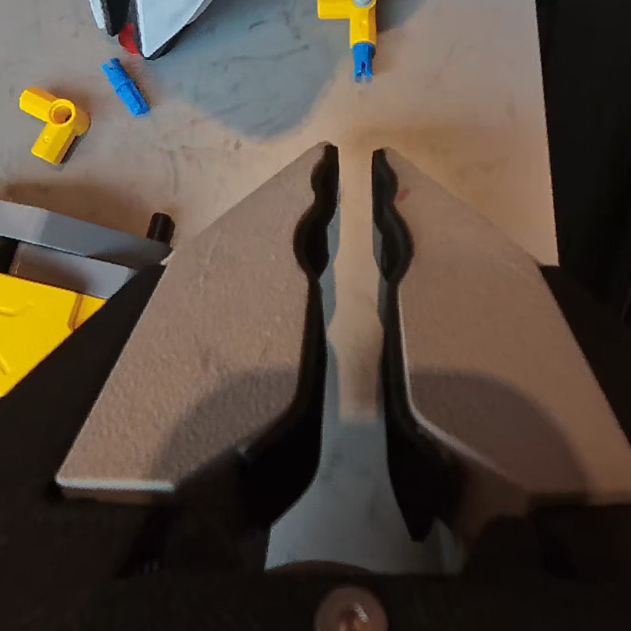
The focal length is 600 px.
the spot at pixel (x=308, y=154) range from camera ... 12cm
the spot at pixel (x=466, y=276) depth ... 9cm
3D dist the spot at pixel (x=275, y=322) to the spot at pixel (x=4, y=296) ... 8cm
the spot at pixel (x=308, y=154)–the spot at pixel (x=466, y=276) distance ... 5cm
the spot at pixel (x=4, y=296) depth (from camera) ... 14cm
depth order the spot at pixel (x=112, y=289) vs the spot at pixel (x=275, y=322) - farther ... the spot at pixel (x=112, y=289)
